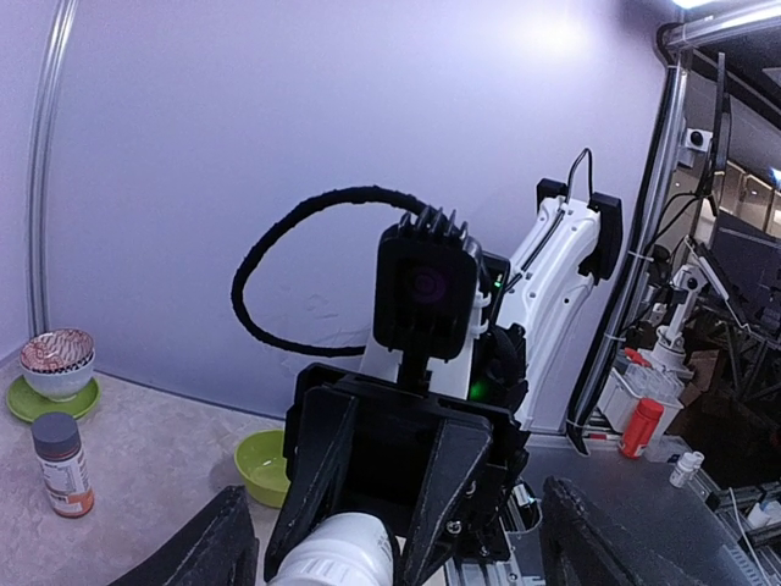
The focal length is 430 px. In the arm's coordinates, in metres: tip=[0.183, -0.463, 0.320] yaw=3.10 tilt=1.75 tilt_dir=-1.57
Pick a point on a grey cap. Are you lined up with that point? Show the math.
Grey cap: at (55, 430)
Going straight down, the gripper lands at: (381, 559)
Gap right in the picture ≈ -0.292 m
Gap up in the picture ≈ 0.187 m
Picture right, in the arm's axes = (cos(yaw), sin(yaw)) = (cos(3.10), sin(3.10)) = (-0.999, 0.042)
Picture up, in the arm's axes = (-sin(yaw), cos(yaw)) = (-0.042, -0.999)
Move = gap right · picture right + gap up · picture up = -0.292 · (-0.999, 0.042) + 0.187 · (-0.042, -0.999) = (0.284, -0.199) m
Goal = tip + move = (0.183, -0.463) + (0.284, -0.199) = (0.467, -0.662) m
Length of the move = √(0.284² + (-0.199)²) = 0.347 m
Lined up (within 0.02 m)? 0.347 ≥ 0.02, so no
